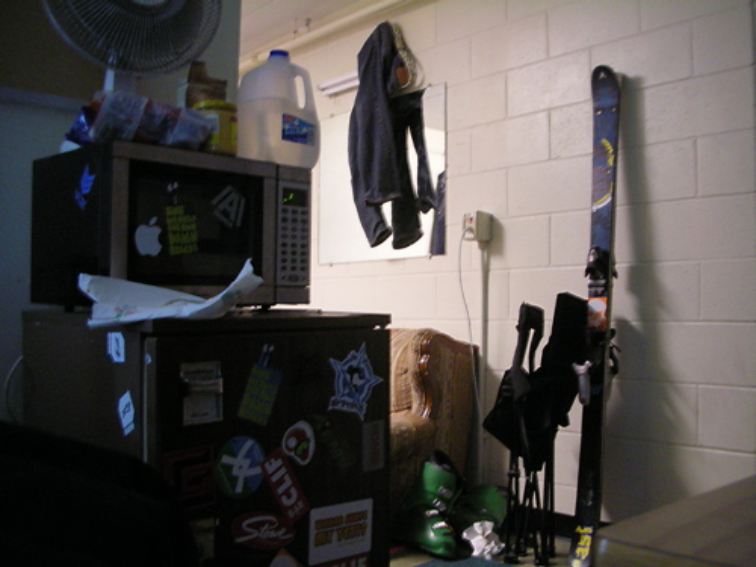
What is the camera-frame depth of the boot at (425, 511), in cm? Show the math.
Edges: (435, 451), (432, 556)
True size parallel to the image plane ≈ 36.6 cm
Apparent size = √((435 - 432)² + (556 - 451)²) = 105 px
Focal length ≈ 760 px
Depth = focal length × true size / apparent size = 760 × 36.6 / 105 = 264.9 cm
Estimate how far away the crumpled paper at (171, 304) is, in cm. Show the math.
Edges: (85, 295), (263, 280)
True size parallel to the image plane ≈ 29.6 cm
Apparent size = √((263 - 85)² + (295 - 280)²) = 179 px
Depth = focal length × true size / apparent size = 760 × 29.6 / 179 = 125.7 cm
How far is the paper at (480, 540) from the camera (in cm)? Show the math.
Edges: (473, 523), (493, 558)
True size parallel to the image plane ≈ 13.9 cm
Apparent size = √((493 - 473)² + (558 - 523)²) = 40 px
Depth = focal length × true size / apparent size = 760 × 13.9 / 40 = 264.1 cm
